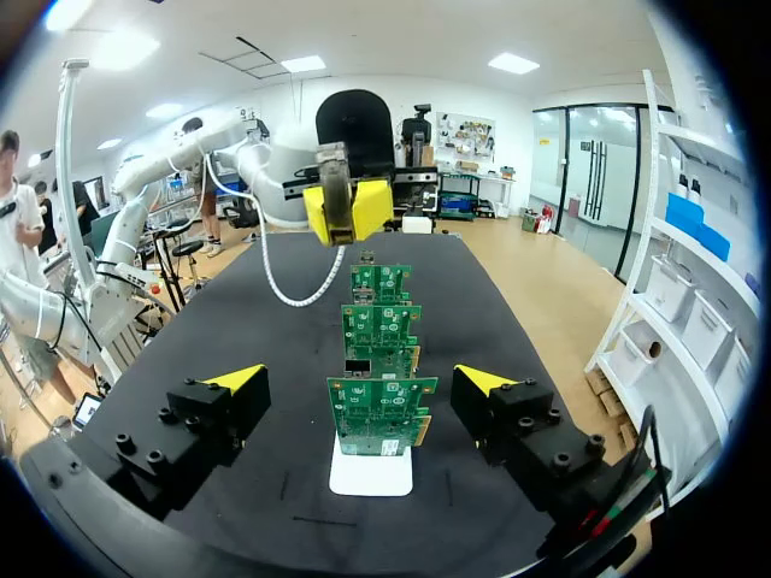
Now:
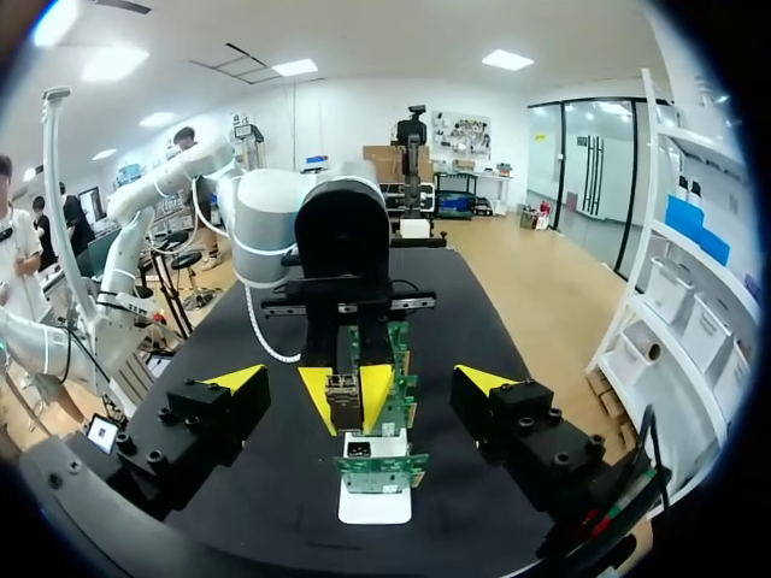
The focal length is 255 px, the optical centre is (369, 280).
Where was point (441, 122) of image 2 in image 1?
[446, 123]
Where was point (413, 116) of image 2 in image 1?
[419, 114]
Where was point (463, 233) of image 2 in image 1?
[464, 233]
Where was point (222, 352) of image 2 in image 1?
[218, 318]
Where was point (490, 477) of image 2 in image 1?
hidden
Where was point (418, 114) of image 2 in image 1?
[423, 113]
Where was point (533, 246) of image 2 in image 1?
[534, 249]
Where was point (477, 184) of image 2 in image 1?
[480, 186]
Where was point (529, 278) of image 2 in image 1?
[529, 279]
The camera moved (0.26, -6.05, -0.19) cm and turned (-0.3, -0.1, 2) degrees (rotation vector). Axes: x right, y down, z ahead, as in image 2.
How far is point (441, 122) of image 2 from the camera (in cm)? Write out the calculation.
Same point in image 1: (446, 123)
Lens distortion: too large to triangulate
Estimated depth ~ 347.4 cm
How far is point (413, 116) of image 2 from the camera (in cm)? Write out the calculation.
Same point in image 1: (419, 114)
Lens distortion: too large to triangulate
Estimated depth ~ 203.7 cm
